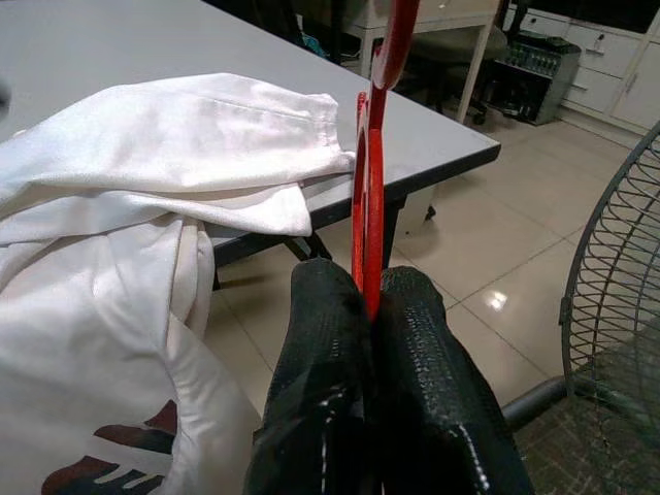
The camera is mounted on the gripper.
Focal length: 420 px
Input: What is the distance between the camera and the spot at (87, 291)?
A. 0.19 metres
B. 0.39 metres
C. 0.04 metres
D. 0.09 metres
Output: A. 0.19 metres
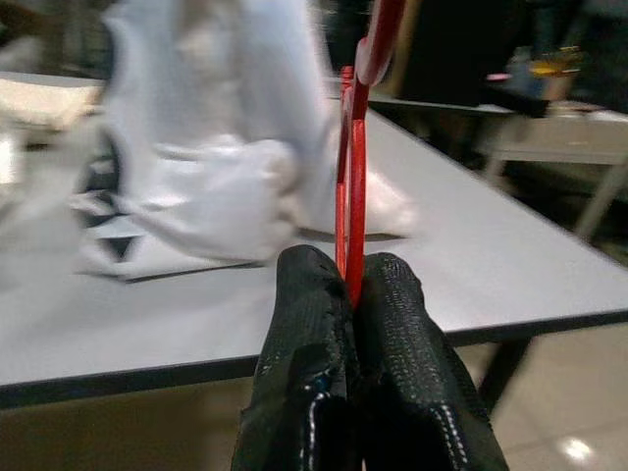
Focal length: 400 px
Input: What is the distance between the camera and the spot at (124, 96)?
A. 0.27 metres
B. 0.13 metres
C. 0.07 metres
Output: A. 0.27 metres
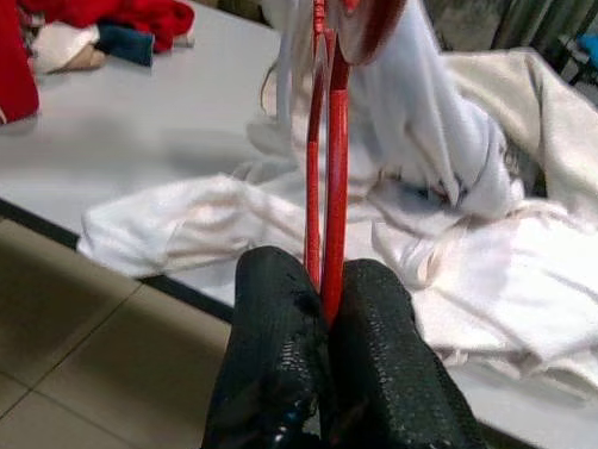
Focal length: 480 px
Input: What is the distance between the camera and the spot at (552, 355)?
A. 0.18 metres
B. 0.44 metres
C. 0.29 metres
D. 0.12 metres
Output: C. 0.29 metres
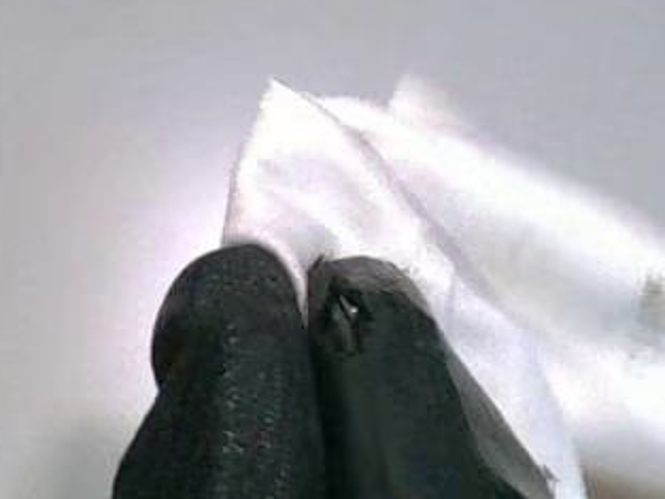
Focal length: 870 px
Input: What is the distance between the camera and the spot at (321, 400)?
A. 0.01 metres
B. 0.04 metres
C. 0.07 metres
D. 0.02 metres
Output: C. 0.07 metres
